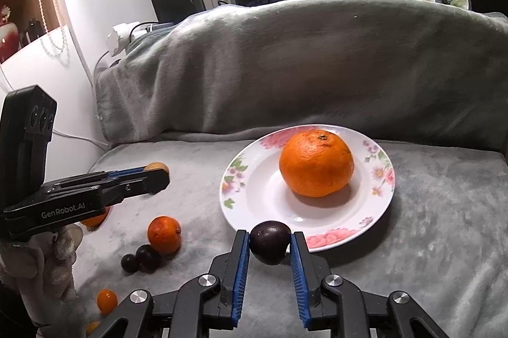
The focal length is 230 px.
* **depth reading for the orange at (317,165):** 19 cm
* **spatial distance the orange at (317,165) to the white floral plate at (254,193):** 8 cm
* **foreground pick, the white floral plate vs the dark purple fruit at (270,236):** the dark purple fruit
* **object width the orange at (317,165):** 7 cm
